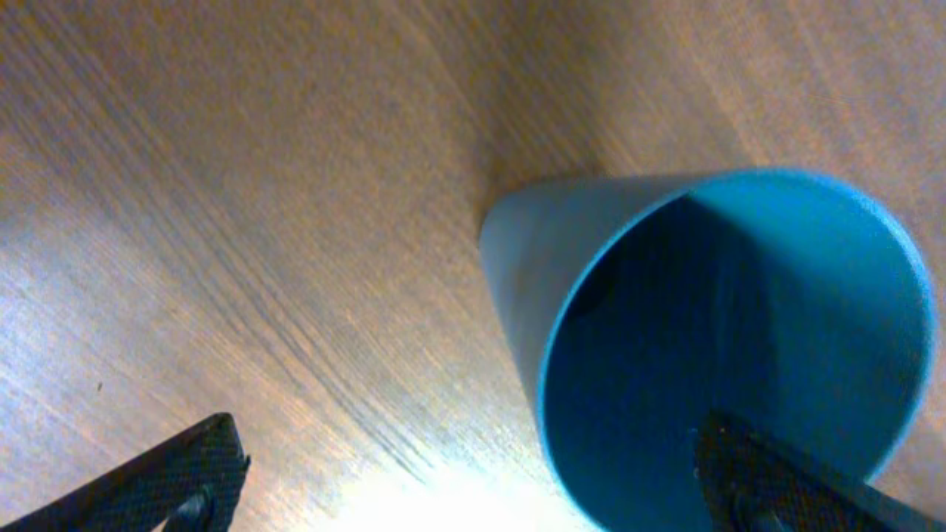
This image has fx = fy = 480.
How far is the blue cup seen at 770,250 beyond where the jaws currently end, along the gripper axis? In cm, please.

Along the tool axis, the blue cup seen at 770,250 sits beyond the tool tip by 6.4 cm.

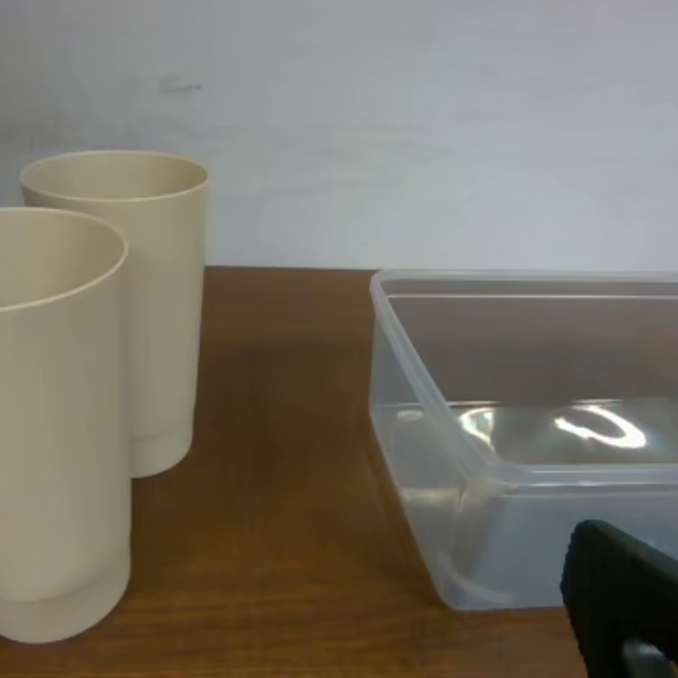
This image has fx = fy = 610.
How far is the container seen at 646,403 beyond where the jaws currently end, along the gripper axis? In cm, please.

Along the tool axis, the container seen at 646,403 sits beyond the tool tip by 31.2 cm.

